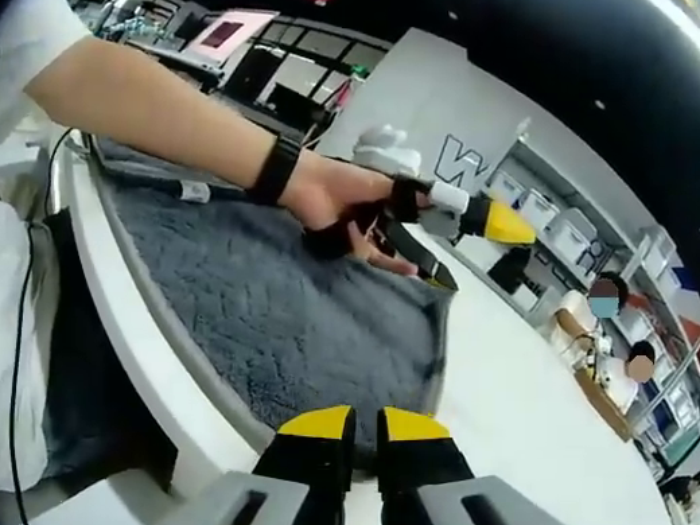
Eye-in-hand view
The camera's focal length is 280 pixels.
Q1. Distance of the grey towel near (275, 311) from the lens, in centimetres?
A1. 17.0

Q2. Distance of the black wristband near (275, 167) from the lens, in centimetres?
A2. 20.4

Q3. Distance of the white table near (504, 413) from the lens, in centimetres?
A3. 22.6

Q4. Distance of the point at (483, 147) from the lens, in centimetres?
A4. 250.7

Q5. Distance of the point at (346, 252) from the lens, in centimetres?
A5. 26.0

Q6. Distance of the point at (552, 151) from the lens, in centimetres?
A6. 221.4

